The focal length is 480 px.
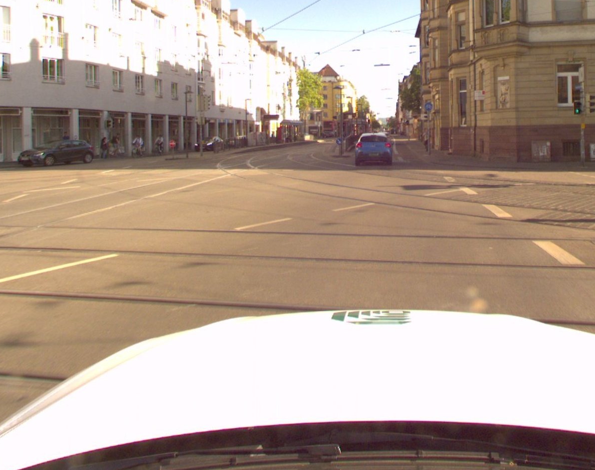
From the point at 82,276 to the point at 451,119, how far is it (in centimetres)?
2712

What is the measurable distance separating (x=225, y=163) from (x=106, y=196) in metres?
11.6

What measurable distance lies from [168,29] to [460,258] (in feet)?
149

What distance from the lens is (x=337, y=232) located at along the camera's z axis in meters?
8.34

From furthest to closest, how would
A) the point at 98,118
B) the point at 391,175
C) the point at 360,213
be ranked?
the point at 98,118 → the point at 391,175 → the point at 360,213

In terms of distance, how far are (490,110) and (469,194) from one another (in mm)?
12347

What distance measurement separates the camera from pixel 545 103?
66.5 feet

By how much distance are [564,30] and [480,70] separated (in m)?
5.48

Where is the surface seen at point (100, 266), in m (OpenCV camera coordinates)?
(-2.57, 0.35, 7.17)

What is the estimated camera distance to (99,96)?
3567cm

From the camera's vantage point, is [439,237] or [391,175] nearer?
[439,237]

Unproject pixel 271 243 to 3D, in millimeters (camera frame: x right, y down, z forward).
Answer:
(-348, 96, 7904)

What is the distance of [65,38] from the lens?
105 feet

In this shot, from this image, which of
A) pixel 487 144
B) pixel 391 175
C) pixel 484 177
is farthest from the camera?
pixel 487 144

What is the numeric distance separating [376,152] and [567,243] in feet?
47.7

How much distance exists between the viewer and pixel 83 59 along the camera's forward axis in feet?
110

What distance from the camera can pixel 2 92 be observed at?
98.2 ft

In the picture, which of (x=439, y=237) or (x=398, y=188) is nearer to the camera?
(x=439, y=237)

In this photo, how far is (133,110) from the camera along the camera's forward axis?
4270cm

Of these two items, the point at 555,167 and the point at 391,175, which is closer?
the point at 391,175

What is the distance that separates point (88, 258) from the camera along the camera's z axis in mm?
7621

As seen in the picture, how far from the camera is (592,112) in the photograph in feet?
64.7

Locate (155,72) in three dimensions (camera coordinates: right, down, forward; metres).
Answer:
(-12.44, -14.33, 43.15)
